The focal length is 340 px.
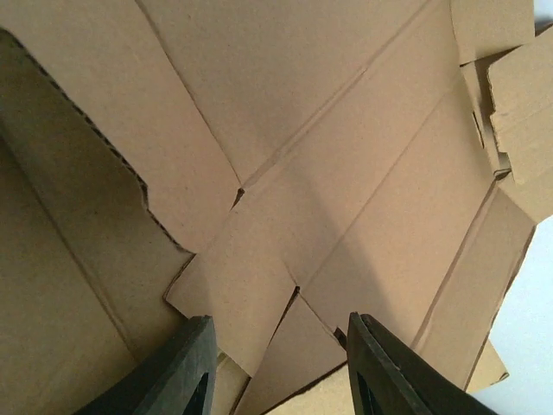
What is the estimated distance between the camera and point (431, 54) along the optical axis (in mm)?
188

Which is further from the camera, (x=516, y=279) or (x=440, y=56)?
(x=516, y=279)

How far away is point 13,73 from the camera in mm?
64

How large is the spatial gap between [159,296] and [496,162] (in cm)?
24.1

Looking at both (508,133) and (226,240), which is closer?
(226,240)

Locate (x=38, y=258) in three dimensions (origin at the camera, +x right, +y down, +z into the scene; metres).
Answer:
(-0.051, 0.010, 0.070)

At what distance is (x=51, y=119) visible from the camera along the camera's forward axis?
0.228ft

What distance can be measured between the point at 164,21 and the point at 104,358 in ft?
0.28

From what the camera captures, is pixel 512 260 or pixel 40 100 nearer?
pixel 40 100

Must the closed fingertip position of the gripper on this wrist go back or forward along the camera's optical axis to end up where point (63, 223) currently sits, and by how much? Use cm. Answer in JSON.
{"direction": "back", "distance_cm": 2.2}

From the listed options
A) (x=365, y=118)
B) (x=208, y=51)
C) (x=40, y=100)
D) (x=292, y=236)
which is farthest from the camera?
(x=365, y=118)

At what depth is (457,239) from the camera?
21.5 centimetres

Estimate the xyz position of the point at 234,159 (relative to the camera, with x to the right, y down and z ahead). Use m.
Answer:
(-0.014, -0.016, 0.108)

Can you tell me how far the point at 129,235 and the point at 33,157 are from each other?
0.086 feet

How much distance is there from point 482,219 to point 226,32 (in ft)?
0.69

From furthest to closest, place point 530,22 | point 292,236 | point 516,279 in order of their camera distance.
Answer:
point 516,279 > point 530,22 > point 292,236

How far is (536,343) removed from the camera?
16.84 inches

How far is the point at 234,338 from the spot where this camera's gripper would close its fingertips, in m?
0.02

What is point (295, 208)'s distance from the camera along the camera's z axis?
128 millimetres

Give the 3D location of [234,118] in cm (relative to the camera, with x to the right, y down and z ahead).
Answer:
(-1.4, -2.9, 10.6)

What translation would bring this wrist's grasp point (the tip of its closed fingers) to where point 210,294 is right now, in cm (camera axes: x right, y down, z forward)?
(-2.1, -1.0, 0.6)

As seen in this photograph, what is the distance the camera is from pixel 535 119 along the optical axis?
21.3cm

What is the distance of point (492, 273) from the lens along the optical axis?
0.22 meters

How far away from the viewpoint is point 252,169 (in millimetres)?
113

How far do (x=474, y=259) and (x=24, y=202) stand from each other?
236 millimetres

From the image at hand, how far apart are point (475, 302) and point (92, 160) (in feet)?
0.74

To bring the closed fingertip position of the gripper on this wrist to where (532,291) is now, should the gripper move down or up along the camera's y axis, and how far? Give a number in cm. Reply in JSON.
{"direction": "down", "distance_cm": 5.5}
